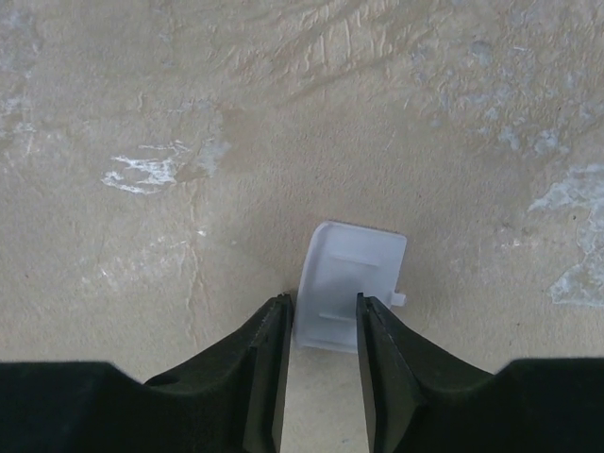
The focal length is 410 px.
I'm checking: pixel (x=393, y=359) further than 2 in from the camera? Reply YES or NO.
YES
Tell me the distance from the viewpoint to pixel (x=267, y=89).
Estimated at 5.5 in.
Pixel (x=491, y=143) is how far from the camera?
5.6 in.
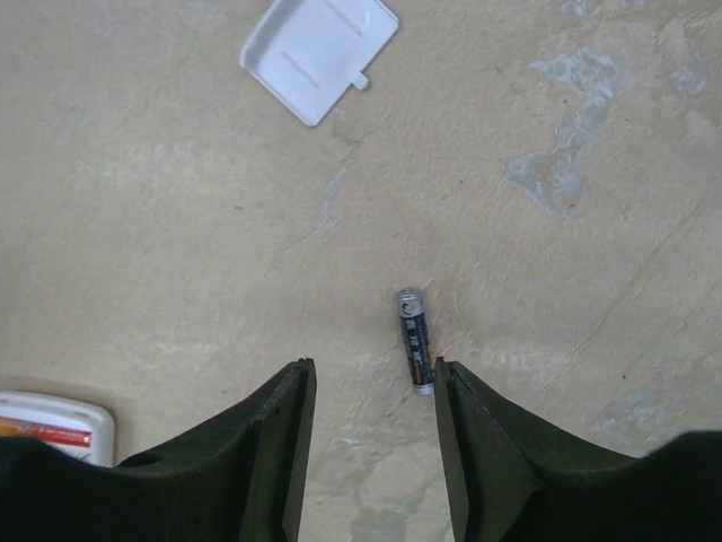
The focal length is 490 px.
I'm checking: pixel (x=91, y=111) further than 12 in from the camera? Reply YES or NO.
NO
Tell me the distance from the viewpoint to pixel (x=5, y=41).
Estimated at 7.2 in.
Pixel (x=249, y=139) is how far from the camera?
7.3 in.
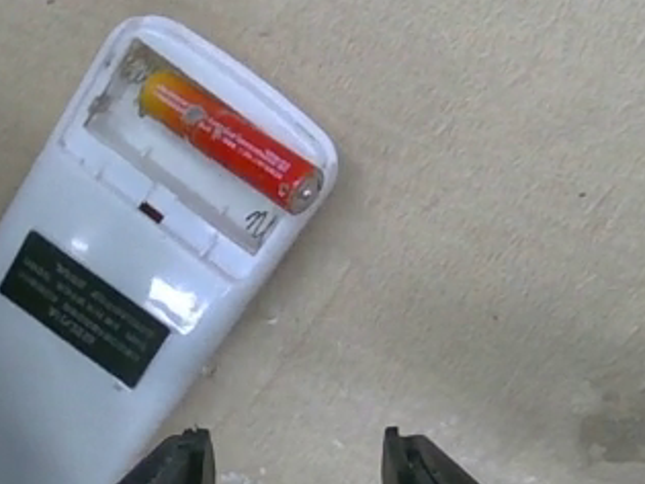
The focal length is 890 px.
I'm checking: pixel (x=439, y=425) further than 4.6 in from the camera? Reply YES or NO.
YES
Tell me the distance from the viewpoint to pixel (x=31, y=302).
Estimated at 7.5 in.
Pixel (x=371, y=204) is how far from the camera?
7.5 in.
